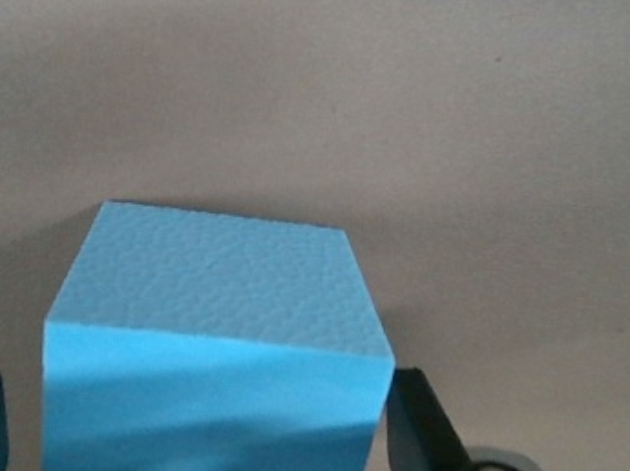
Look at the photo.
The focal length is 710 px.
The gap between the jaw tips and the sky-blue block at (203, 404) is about 0.04 m.
